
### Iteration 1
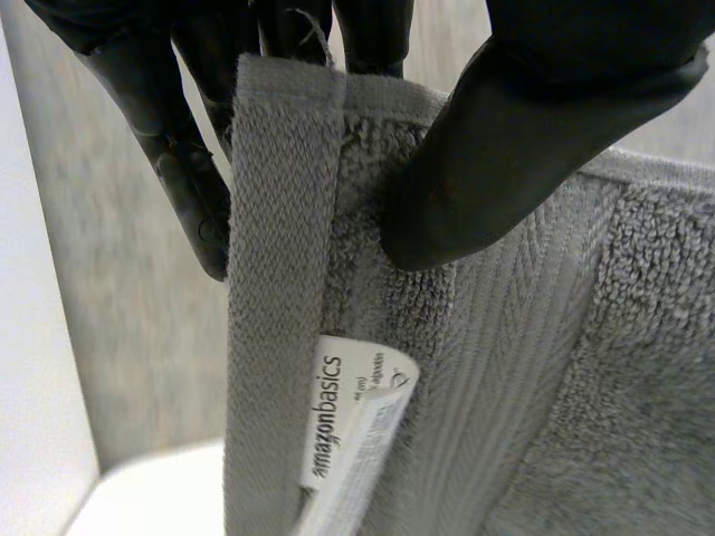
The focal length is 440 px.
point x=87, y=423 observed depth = 60 cm
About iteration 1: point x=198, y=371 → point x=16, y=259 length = 27 cm

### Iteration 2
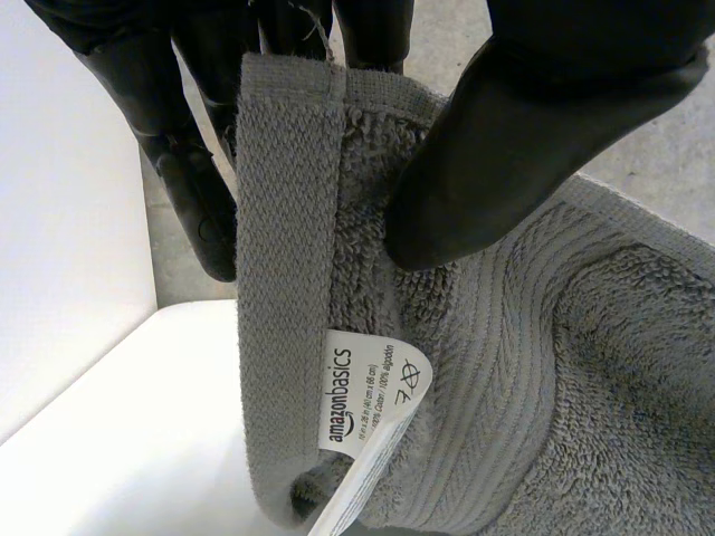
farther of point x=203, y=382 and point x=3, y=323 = Point x=203, y=382
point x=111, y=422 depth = 34 cm
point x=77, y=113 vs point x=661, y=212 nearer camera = Point x=77, y=113

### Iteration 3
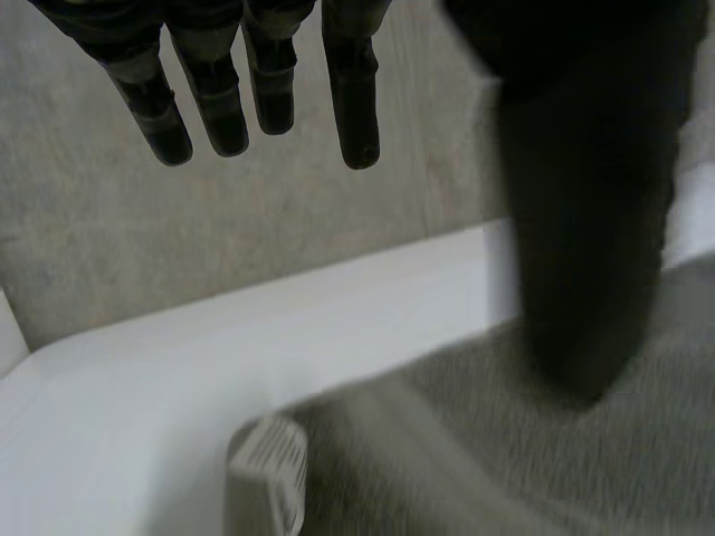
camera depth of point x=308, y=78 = 59 cm

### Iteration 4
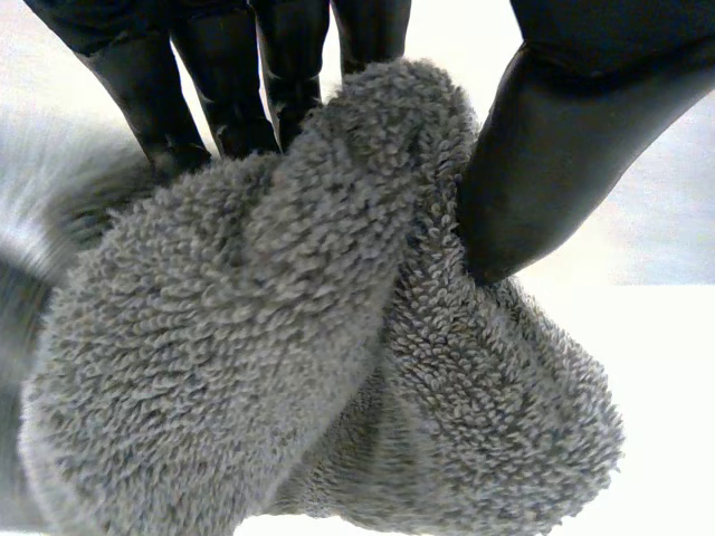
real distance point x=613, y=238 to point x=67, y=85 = 93 cm
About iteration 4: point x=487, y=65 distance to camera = 78 cm
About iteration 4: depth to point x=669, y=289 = 87 cm
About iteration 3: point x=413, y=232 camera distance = 67 cm
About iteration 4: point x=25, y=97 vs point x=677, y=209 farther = Point x=677, y=209
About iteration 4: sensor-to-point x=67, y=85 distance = 57 cm
